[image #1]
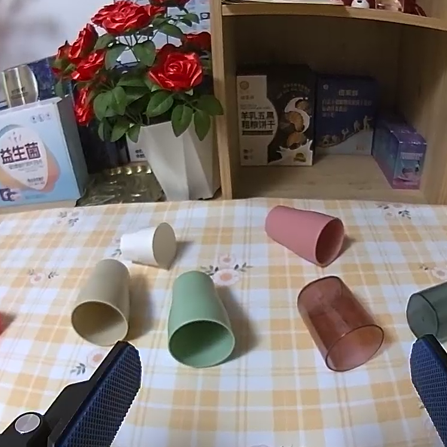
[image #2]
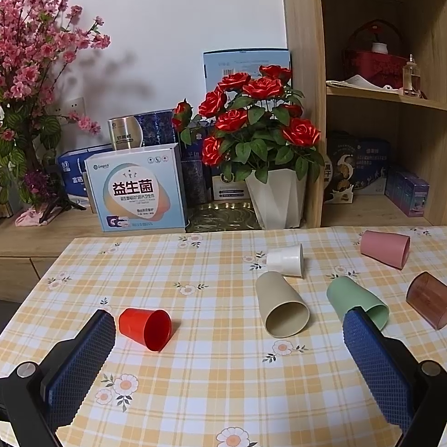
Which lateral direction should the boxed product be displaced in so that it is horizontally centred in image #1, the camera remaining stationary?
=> left
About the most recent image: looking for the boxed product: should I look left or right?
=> left
